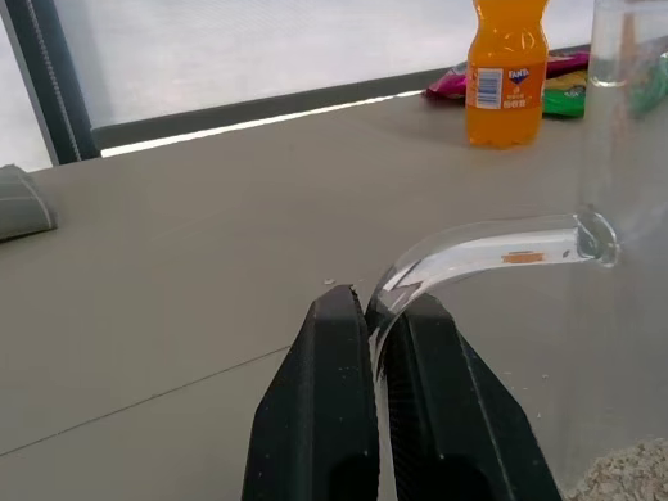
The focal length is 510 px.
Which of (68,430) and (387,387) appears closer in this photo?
(387,387)

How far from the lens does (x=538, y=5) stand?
0.394m

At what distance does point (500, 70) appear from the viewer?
40.6 centimetres

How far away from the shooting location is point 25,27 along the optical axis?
583 mm

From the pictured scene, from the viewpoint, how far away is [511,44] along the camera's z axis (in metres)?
0.400

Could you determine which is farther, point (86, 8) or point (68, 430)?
point (86, 8)

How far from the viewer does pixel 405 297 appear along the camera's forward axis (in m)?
0.087

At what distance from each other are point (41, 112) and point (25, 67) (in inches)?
2.11

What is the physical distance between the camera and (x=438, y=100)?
0.603 meters

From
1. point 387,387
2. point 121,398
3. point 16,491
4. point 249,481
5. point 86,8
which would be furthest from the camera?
point 86,8

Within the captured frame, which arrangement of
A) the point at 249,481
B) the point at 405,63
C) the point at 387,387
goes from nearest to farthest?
1. the point at 249,481
2. the point at 387,387
3. the point at 405,63

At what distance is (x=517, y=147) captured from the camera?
0.434 meters

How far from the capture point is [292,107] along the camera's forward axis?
0.752 metres

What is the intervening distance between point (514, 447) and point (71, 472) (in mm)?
148

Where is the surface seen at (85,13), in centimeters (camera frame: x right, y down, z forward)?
(-29.8, -28.5, 60.2)

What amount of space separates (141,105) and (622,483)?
0.676m

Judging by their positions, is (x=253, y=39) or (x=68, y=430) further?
(x=253, y=39)

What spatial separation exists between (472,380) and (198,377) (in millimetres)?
146

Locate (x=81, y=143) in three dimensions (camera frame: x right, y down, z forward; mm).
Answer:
(-320, -136, 636)

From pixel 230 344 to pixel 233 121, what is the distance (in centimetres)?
56.4

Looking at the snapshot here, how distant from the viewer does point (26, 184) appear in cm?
36.6

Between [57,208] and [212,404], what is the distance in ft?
0.900

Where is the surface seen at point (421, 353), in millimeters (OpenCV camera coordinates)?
(12, 15, 72)
